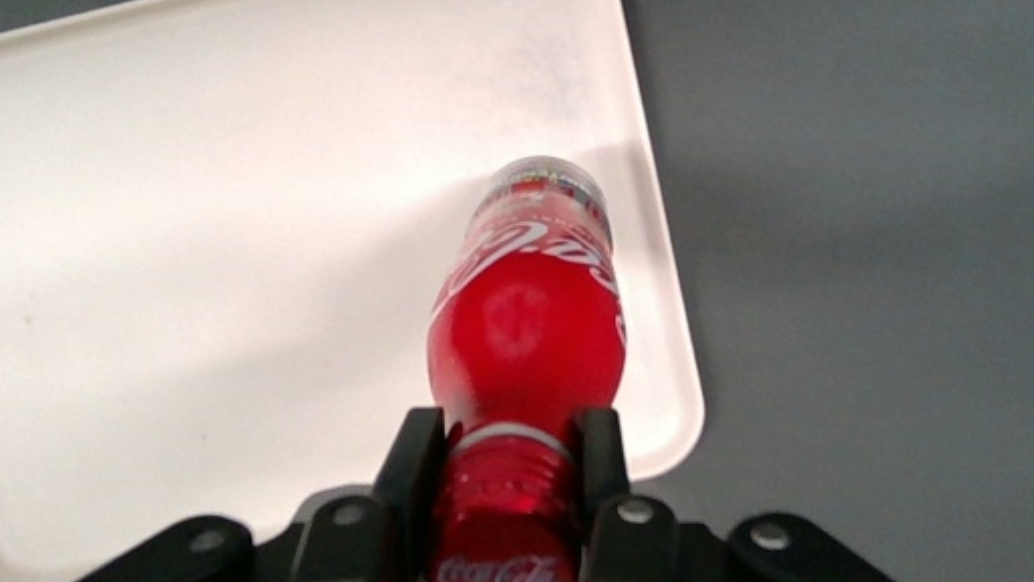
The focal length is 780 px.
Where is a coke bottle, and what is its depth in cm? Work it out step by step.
Location: (526, 317)
Edge pixels: (433, 394), (614, 394)
Size in pixels = 614 - 433 = 181 px
Actual size ≈ 4.0 cm
Depth = focal length · actual size / size in pixels = 780 · 4.0 / 181 = 17.2 cm
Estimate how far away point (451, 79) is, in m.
0.344
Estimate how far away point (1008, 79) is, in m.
0.346
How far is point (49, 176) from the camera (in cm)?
35.4
